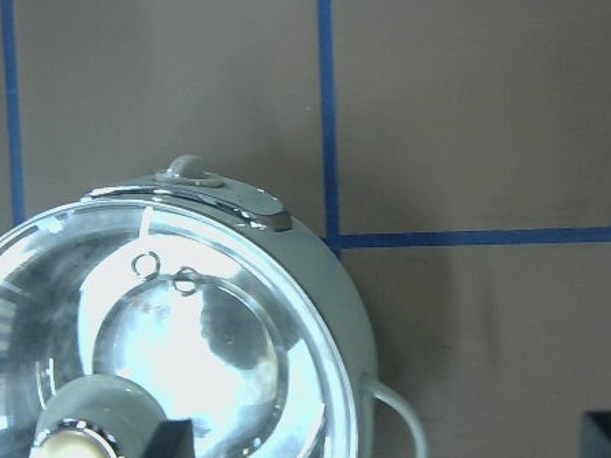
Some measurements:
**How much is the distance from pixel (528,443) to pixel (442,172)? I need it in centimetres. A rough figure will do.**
Close to 20 cm.

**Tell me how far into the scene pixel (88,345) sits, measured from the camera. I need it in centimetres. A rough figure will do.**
Its depth is about 44 cm.

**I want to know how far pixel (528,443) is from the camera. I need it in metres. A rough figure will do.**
Approximately 0.45 m.

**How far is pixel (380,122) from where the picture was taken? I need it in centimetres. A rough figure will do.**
That's 45 cm.

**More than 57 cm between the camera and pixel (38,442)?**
no

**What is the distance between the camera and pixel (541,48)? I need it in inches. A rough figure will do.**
Maybe 17 in.

